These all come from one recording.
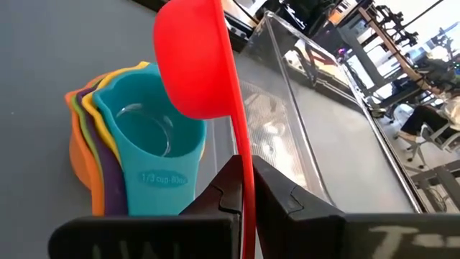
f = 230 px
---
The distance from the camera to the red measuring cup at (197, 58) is 91 mm.
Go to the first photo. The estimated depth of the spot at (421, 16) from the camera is 3077 mm.
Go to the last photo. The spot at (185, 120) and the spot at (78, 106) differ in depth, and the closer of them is the spot at (78, 106).
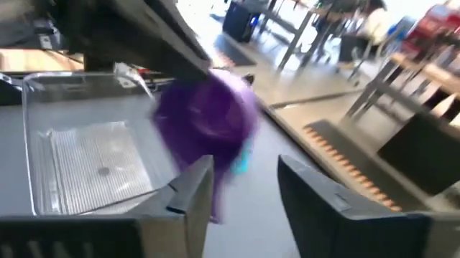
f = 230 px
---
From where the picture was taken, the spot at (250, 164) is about 481 mm away.
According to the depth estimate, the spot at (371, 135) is 2665 mm from the camera.
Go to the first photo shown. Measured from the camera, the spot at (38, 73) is 176 mm away.
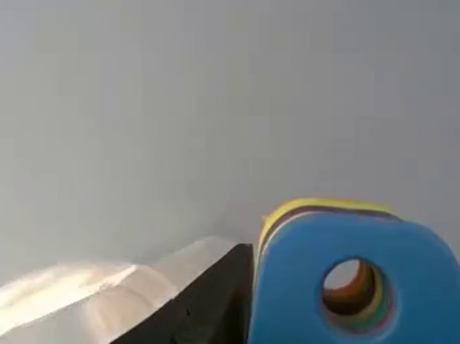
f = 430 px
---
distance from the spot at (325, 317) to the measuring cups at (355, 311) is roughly 10 mm
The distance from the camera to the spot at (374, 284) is 75 mm.
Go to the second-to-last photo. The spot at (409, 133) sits 2104 mm from the camera.
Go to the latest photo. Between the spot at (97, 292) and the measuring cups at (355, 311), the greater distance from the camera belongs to the spot at (97, 292).
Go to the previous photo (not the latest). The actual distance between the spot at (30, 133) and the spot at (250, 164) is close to 382 mm.
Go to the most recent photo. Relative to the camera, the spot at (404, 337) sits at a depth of 61 mm.
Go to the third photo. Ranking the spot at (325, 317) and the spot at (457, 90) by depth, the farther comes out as the spot at (457, 90).
